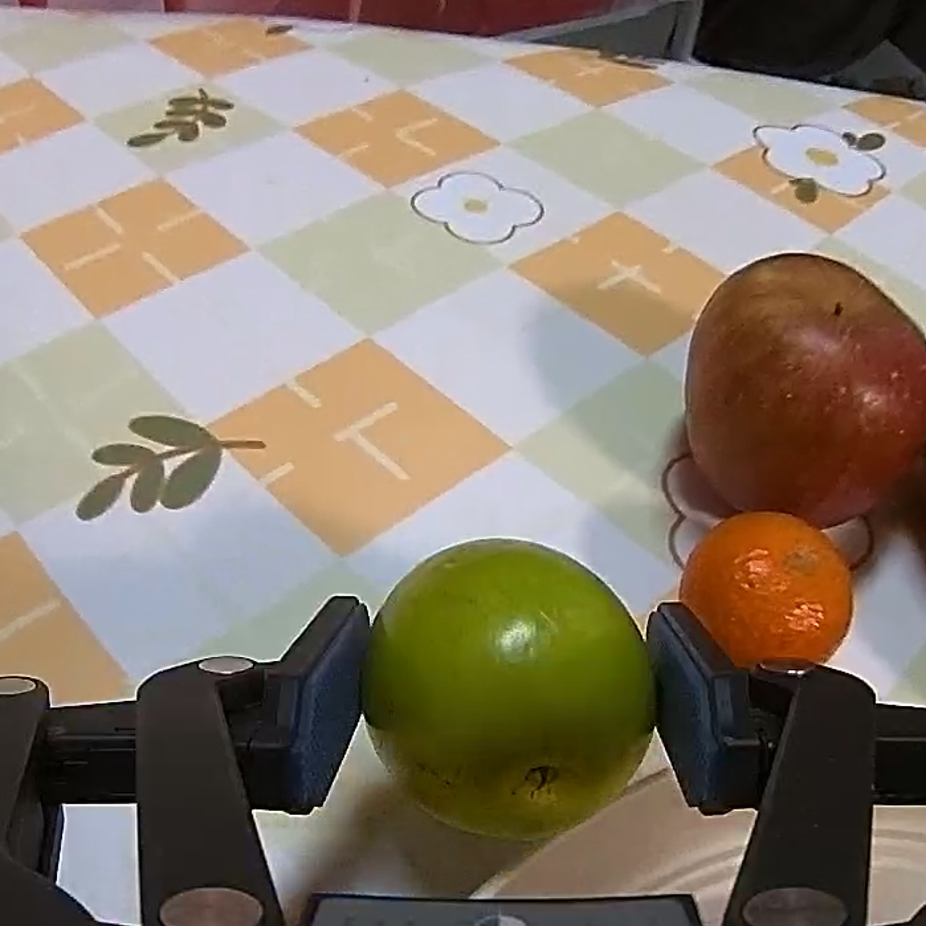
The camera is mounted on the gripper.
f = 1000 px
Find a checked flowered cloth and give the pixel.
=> (257,288)
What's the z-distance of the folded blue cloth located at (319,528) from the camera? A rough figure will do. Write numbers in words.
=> not in this picture
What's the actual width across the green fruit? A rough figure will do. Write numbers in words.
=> four centimetres
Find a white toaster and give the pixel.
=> not in view
